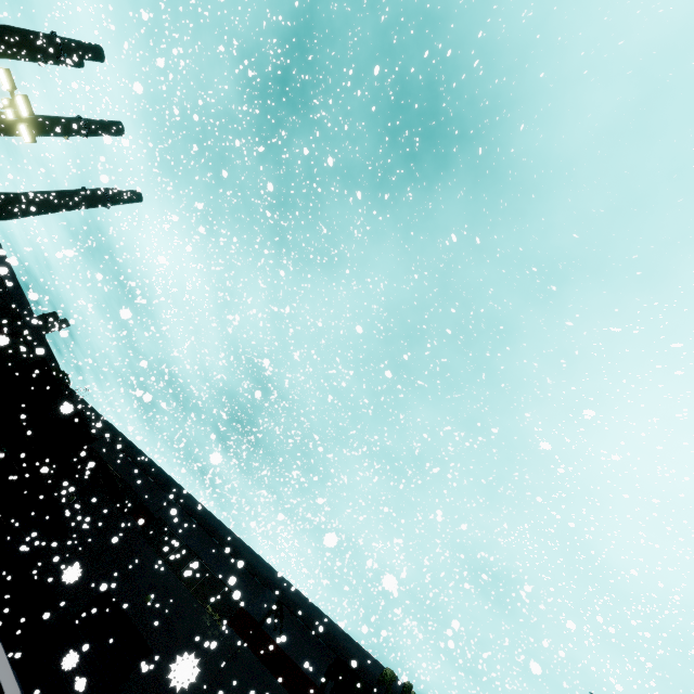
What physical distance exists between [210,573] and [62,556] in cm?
971

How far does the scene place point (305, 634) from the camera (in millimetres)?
18391

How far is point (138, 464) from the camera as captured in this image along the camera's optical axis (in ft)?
92.1

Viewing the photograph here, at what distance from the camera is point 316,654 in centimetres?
1769

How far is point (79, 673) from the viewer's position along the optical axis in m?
17.2

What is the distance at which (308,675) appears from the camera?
55.7 ft

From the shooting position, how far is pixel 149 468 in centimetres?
2769

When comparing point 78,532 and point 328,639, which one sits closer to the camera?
point 328,639

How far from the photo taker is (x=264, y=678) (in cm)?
1688

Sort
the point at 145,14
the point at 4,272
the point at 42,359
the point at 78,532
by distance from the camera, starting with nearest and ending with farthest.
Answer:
the point at 145,14
the point at 4,272
the point at 42,359
the point at 78,532

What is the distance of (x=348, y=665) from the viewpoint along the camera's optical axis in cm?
1716

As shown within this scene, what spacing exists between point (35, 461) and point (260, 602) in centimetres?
1487

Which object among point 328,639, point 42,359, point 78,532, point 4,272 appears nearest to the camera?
point 4,272

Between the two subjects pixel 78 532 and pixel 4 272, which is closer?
pixel 4 272

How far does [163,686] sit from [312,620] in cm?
742

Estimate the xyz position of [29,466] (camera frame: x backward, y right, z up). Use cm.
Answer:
(-1914, -1750, -661)

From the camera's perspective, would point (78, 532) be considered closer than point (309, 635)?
No

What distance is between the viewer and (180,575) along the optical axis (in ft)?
69.2

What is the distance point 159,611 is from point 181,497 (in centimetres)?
734

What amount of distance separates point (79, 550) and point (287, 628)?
14587 millimetres

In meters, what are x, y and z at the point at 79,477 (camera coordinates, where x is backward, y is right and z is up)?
(-27.22, -20.97, -10.25)

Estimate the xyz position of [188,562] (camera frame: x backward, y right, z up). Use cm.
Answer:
(-2175, -996, -1349)

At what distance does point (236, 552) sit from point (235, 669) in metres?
5.82
